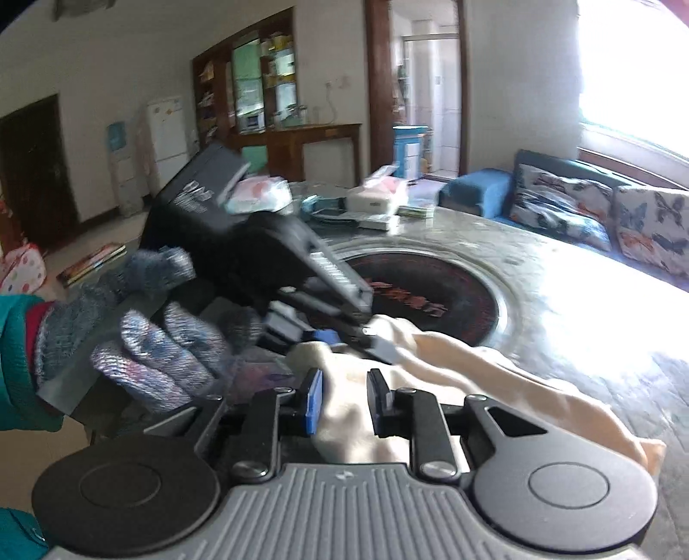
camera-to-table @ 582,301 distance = 0.340m.
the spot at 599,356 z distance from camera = 0.253m.
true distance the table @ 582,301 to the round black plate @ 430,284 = 0.216m.
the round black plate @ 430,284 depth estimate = 0.384m.
